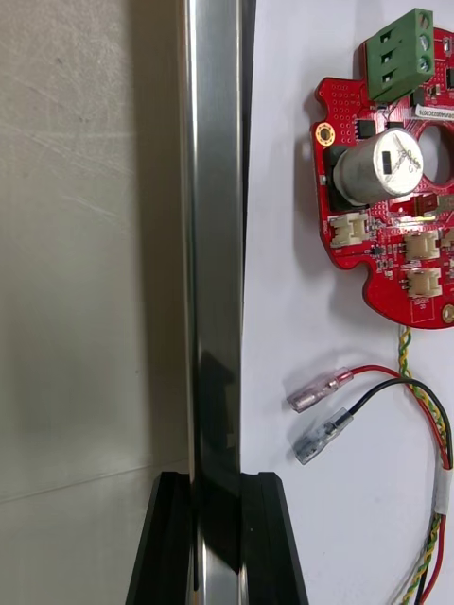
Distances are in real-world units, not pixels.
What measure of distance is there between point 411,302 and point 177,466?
0.095m

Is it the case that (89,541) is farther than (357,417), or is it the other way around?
(357,417)

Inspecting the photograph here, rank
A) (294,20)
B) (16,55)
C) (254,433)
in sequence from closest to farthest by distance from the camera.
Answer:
(16,55) < (294,20) < (254,433)

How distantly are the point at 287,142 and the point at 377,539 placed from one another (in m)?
0.167

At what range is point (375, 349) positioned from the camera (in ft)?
0.446

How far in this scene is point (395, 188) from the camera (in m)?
0.099

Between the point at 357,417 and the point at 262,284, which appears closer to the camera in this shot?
the point at 262,284

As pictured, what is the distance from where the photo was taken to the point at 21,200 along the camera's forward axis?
0.279ft

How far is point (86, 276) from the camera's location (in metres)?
0.094

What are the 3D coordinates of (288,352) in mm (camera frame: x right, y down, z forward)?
(23, 16, 123)

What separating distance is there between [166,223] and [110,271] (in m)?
0.019

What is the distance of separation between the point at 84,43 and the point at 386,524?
202 mm

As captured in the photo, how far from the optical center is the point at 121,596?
0.120m

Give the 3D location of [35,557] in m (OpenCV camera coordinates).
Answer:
(-0.052, 0.072, 0.105)

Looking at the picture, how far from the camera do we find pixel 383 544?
164mm

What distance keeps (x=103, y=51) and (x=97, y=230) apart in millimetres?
41

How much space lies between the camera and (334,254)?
0.115m

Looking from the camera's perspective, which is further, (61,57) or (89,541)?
(89,541)

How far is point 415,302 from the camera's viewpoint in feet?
0.417

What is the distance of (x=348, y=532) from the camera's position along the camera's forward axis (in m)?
0.154

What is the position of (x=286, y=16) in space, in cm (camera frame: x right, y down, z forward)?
(1.8, -7.7, 9.9)

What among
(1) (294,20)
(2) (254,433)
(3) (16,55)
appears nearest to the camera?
(3) (16,55)

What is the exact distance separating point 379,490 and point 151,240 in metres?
0.139
